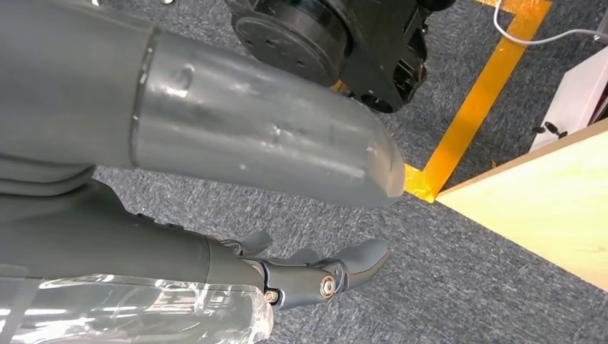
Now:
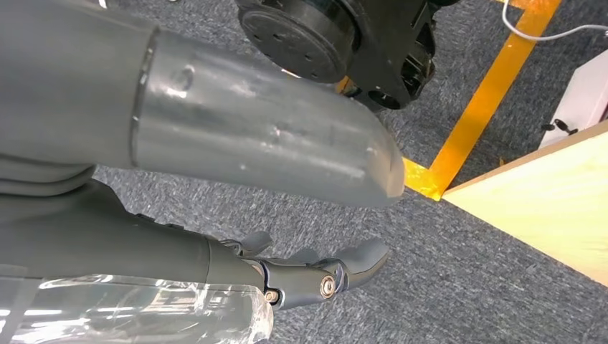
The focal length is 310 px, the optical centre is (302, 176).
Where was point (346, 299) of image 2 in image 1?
[341, 301]
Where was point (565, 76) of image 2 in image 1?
[555, 79]
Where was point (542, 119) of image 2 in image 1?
[533, 121]
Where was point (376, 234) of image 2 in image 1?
[370, 236]
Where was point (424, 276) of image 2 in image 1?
[418, 277]
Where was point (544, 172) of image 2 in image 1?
[533, 175]
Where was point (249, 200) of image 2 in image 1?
[244, 202]
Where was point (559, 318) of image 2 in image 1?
[551, 318]
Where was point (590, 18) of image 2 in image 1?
[579, 22]
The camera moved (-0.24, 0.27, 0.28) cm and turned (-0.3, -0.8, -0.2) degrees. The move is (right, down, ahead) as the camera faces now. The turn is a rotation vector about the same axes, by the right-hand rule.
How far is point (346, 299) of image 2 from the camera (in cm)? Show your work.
Same point in image 1: (341, 301)
Lens distortion: small
Without the rotation = (341, 301) rotated by (0.3, 0.8, 0.2) degrees = (345, 299)
Shift in x = 345 - 346 = -1 px, too small to triangulate
Depth ≈ 77.1 cm
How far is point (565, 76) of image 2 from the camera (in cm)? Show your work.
Same point in image 1: (555, 79)
Lens distortion: small
Without the rotation = (555, 79) rotated by (0.3, 0.8, 0.2) degrees = (563, 77)
Shift in x = 563 - 565 = -2 px, too small to triangulate
Depth ≈ 75.8 cm
